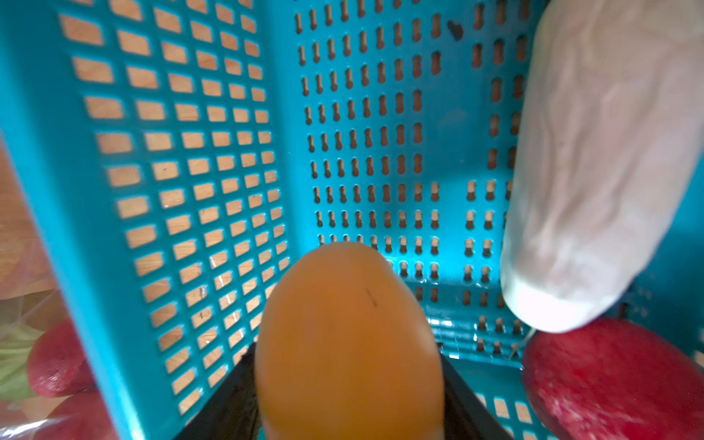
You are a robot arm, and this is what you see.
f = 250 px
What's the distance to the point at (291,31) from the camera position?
14 centimeters
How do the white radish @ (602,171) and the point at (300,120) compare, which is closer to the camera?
the white radish @ (602,171)
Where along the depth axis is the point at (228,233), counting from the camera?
13 centimeters
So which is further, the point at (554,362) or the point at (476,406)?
the point at (554,362)
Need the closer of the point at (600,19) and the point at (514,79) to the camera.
the point at (600,19)
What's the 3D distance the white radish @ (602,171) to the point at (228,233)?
15 centimeters
